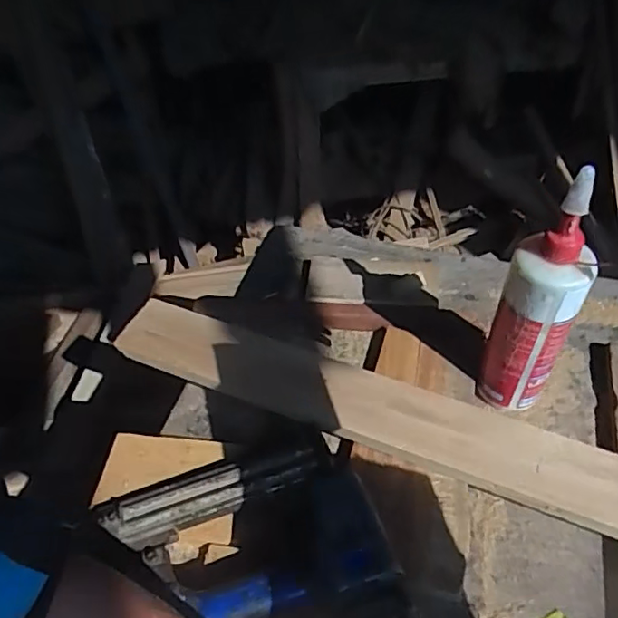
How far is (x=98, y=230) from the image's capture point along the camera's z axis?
1.562 metres

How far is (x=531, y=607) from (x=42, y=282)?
58.77 inches

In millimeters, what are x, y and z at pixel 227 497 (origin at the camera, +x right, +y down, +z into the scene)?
(-67, 155, 472)

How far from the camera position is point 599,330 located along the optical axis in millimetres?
629

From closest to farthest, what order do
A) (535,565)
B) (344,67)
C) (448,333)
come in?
(535,565) < (448,333) < (344,67)

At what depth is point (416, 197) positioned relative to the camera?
1641mm

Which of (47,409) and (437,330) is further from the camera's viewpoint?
(47,409)

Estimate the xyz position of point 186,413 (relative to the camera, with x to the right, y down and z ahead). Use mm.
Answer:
(-123, 106, 583)

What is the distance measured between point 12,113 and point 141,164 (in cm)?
37.1

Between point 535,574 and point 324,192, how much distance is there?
148.8 centimetres

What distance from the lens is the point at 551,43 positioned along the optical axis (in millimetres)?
1391

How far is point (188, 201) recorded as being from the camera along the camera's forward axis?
1781 millimetres

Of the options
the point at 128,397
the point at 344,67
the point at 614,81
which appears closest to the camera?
the point at 128,397

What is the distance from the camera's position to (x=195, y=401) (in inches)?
23.12

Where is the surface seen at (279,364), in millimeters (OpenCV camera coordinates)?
(-28, 54, 559)

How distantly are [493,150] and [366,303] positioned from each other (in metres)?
1.160

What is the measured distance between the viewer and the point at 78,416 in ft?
3.666

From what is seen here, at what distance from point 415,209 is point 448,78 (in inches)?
14.04

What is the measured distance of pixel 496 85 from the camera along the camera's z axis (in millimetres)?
1460

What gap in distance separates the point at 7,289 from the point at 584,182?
1.562 metres

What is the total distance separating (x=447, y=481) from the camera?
1.619 ft

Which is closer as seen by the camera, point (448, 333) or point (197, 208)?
point (448, 333)

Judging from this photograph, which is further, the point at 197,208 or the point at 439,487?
the point at 197,208
